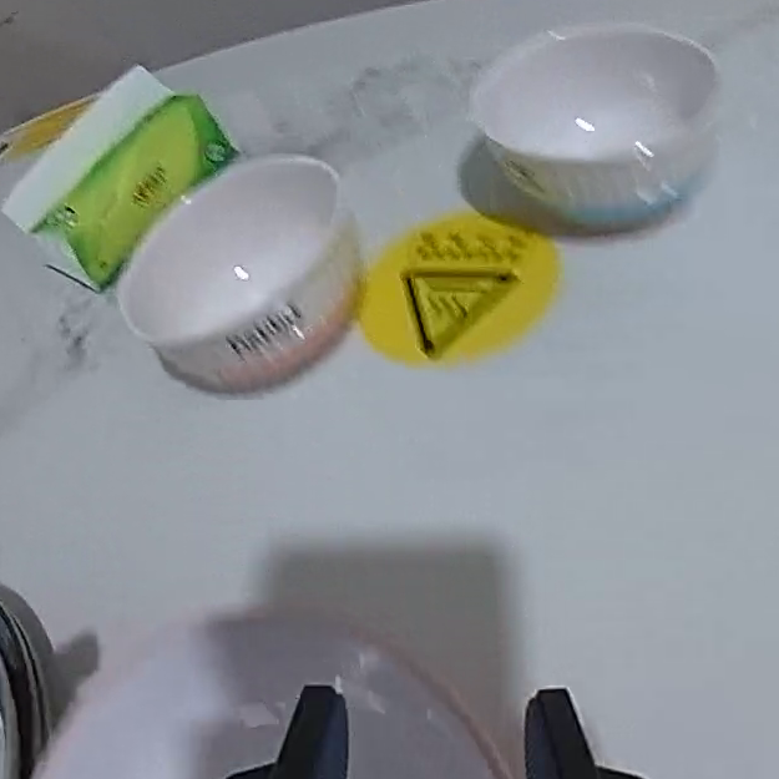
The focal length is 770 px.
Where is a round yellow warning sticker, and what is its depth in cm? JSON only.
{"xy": [461, 286], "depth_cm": 34.8}
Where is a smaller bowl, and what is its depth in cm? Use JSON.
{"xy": [241, 286], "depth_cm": 38.1}
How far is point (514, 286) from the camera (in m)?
0.338
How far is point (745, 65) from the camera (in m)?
0.373
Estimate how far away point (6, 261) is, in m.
0.523
